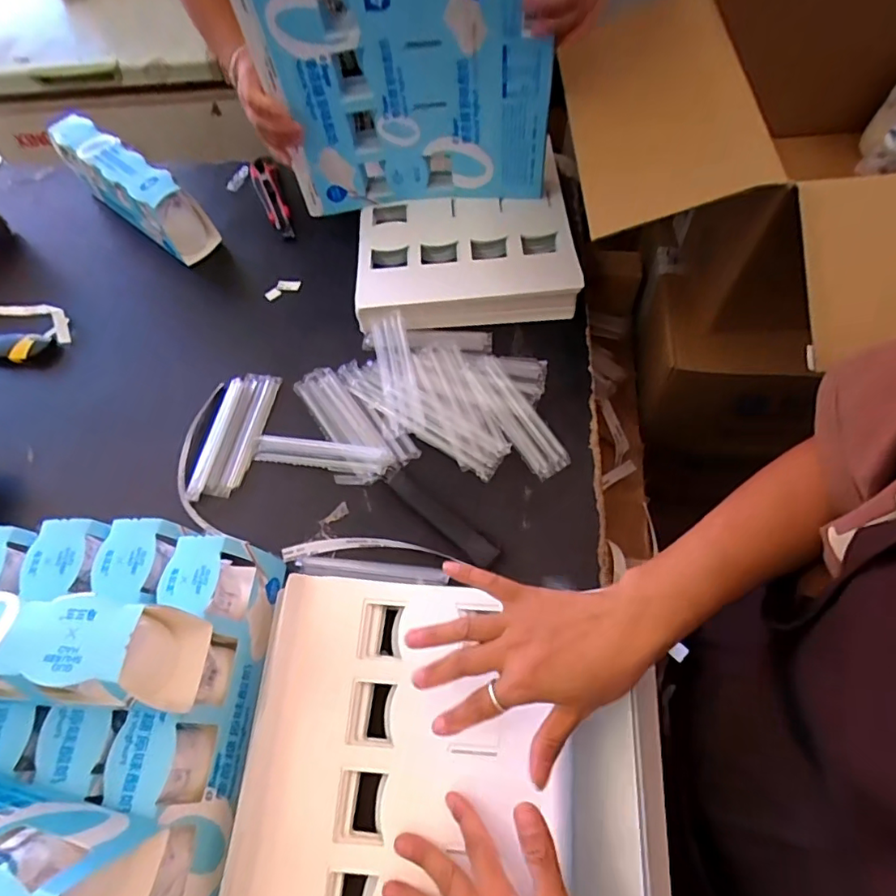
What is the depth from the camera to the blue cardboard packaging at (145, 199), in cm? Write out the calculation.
Edge pixels: (52, 124), (216, 248)
True size across the view ≈ 29.1 cm
Apparent size = √((216 - 52)² + (248 - 124)²) = 206 px
Focal length ≈ 540 px
Depth = focal length · true size / apparent size = 540 · 29.1 / 206 = 76.3 cm
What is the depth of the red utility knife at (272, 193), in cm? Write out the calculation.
Edge pixels: (262, 157), (285, 239)
True size across the view ≈ 12.5 cm
Apparent size = √((285 - 262)² + (239 - 157)²) = 85 px
Depth = focal length · true size / apparent size = 540 · 12.5 / 85 = 79.4 cm
